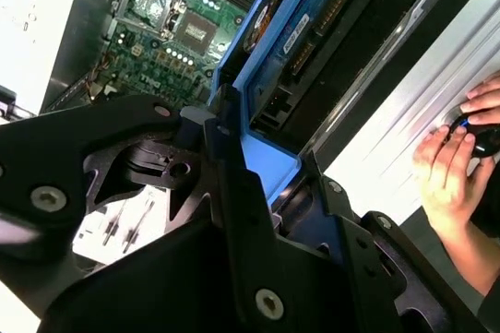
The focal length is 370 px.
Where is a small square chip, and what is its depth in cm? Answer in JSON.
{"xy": [196, 31], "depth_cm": 43.1}
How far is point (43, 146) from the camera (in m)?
0.08
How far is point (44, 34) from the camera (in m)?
0.30
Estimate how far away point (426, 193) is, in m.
0.52
